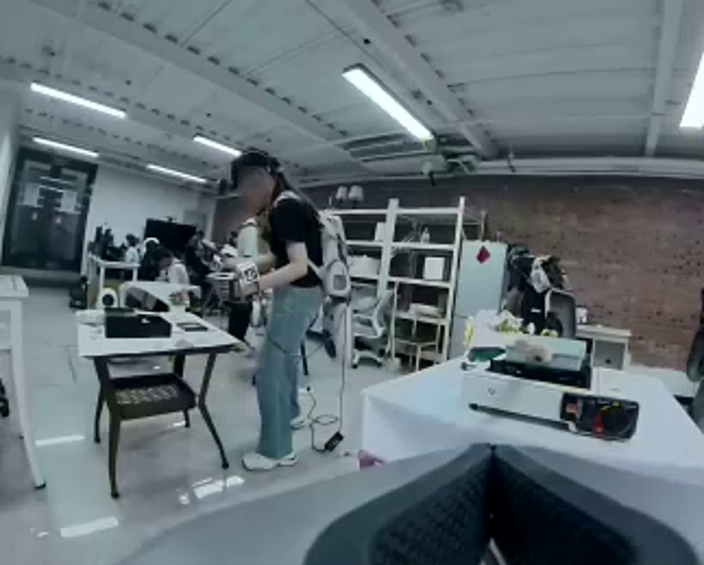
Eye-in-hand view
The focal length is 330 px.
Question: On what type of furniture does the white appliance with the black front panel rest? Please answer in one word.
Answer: Table

Question: Does the stove @ x=559, y=413 or pixel x=454, y=121 sit farther from the camera?
Answer: pixel x=454, y=121

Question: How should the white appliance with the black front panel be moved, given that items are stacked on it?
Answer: Remove the stacked items first.

Question: Estimate the distance from the camera to the point @ x=545, y=356. Report lengths in feet.
Answer: 1.8

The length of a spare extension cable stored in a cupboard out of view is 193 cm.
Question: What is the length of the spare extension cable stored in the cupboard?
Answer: The spare extension cable is 193 cm long.

Question: If you measured straight from the point @ x=545, y=356 to the stove @ x=559, y=413 with a ruler, what would you get in feet?
Answer: 0.4

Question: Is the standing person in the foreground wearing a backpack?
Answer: Yes, a backpack is worn.

